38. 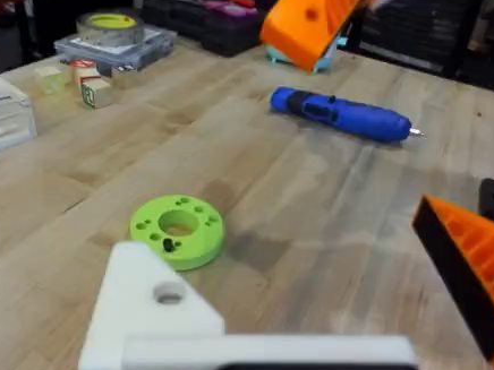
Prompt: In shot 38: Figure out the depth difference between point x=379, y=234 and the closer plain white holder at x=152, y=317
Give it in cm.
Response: 34.5 centimeters

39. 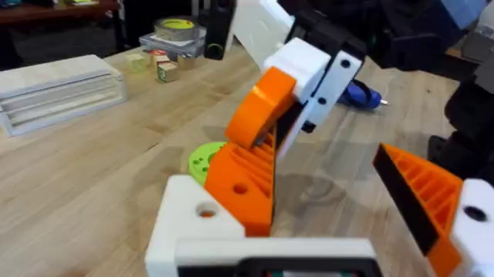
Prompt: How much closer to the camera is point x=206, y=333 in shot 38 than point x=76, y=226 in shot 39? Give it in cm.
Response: 21.3 centimeters

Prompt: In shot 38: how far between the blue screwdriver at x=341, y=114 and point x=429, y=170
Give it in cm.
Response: 13.9 centimeters

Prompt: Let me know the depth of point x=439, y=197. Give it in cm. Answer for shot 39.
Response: 12.4 centimeters

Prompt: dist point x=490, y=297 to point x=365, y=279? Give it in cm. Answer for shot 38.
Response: 27.6 centimeters

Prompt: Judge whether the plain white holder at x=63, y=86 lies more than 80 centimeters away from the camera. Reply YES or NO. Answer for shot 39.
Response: NO

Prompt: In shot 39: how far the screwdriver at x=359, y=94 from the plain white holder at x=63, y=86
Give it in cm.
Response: 53.9 centimeters

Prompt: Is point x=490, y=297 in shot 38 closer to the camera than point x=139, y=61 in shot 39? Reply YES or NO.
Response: YES

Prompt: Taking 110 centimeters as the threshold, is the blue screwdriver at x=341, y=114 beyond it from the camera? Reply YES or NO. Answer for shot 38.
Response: NO

